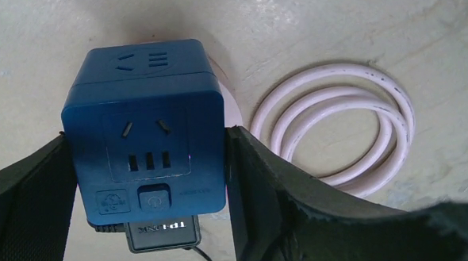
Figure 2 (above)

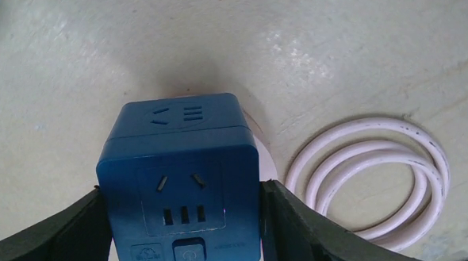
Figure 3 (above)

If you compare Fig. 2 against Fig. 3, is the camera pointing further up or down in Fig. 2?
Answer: Down
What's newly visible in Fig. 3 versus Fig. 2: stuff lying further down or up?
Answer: Up
